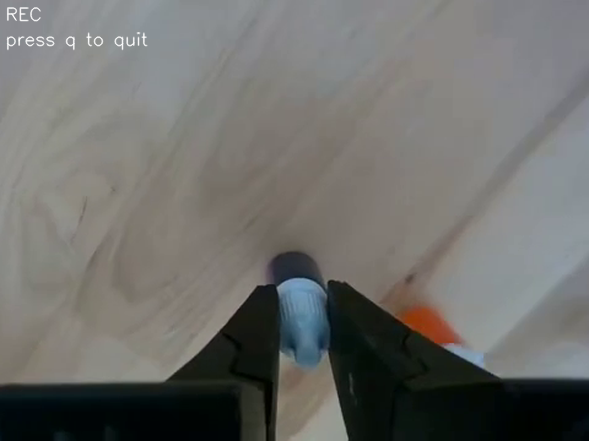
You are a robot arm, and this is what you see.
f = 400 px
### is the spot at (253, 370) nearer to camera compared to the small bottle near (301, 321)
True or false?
True.

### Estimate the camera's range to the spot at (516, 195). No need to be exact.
Approx. 141 mm.

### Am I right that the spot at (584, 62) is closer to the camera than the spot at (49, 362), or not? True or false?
True.

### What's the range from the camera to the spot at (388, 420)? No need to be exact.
Approx. 65 mm.

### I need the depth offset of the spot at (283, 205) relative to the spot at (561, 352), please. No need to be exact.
Approx. -29 mm.

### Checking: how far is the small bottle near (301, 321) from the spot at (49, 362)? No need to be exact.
Approx. 120 mm.

